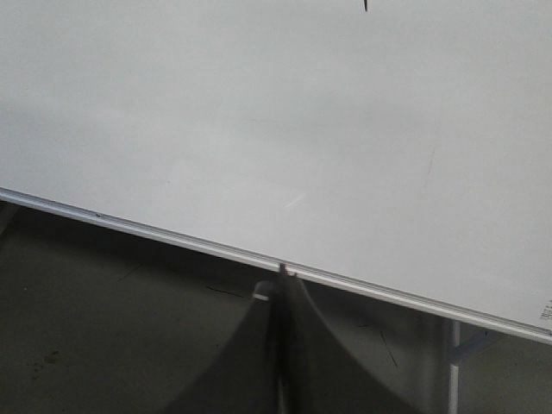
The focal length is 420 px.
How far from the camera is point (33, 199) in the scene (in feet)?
1.74

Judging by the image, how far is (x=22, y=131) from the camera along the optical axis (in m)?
0.49

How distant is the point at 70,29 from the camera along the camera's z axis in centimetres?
42.6

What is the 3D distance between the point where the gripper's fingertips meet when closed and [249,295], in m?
1.11

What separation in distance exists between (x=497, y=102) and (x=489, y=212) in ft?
0.35

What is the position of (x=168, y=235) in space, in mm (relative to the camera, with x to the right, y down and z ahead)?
(-125, 45, 508)

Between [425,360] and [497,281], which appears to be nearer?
[497,281]

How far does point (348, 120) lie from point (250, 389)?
35.9 cm

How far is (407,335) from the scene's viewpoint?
114.7 cm

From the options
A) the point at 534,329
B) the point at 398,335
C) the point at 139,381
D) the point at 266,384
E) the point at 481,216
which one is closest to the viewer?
the point at 266,384

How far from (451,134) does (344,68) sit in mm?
114

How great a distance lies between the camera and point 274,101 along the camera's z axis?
41.0 centimetres

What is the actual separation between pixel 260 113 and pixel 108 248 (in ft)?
3.26

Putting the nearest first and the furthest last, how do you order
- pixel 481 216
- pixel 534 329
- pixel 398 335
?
pixel 481 216 → pixel 534 329 → pixel 398 335

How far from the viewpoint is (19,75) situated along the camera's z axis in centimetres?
46.1

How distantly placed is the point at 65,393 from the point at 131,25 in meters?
0.97

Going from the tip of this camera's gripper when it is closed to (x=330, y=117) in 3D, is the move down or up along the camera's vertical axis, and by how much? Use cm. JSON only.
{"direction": "up", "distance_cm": 10.8}

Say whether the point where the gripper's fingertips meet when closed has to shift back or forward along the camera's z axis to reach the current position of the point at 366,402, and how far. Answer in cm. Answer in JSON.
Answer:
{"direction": "back", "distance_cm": 5.4}

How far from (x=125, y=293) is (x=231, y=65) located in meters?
0.95

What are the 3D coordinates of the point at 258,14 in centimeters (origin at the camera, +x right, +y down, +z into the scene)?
(-1.3, -16.2, 38.0)

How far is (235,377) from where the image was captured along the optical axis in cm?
7.0

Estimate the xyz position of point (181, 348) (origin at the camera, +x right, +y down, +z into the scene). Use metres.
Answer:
(-0.239, 0.392, 1.110)

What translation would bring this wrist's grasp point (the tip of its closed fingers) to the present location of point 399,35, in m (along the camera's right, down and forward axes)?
(0.104, -0.168, 0.245)

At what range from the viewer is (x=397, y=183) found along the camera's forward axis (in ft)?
1.37

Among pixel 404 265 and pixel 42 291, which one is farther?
pixel 42 291

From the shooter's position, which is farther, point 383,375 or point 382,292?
point 383,375

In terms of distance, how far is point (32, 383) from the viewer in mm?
1053
